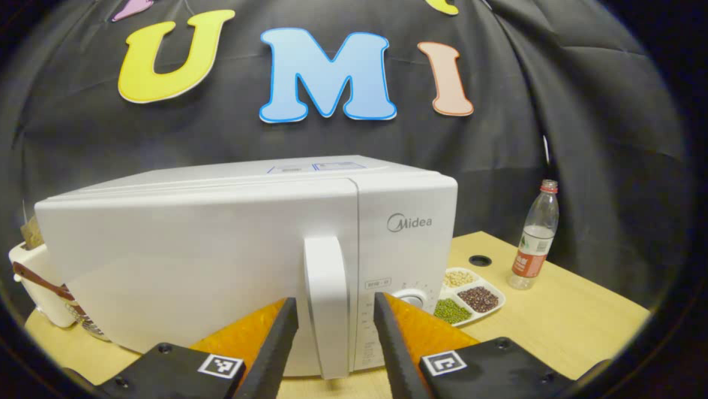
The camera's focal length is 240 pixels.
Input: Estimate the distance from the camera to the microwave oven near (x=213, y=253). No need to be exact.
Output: Roughly 0.14 m.
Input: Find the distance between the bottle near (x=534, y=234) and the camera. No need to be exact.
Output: It's 0.34 m away.
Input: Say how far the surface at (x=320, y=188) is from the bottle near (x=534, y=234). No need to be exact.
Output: The distance is about 0.41 m.
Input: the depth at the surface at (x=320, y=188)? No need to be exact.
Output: The surface at (x=320, y=188) sits about 0.15 m away.
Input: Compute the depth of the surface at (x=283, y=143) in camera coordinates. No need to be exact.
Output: Approximately 0.53 m.
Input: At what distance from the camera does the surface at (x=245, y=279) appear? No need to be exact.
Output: It's roughly 0.15 m from the lens.
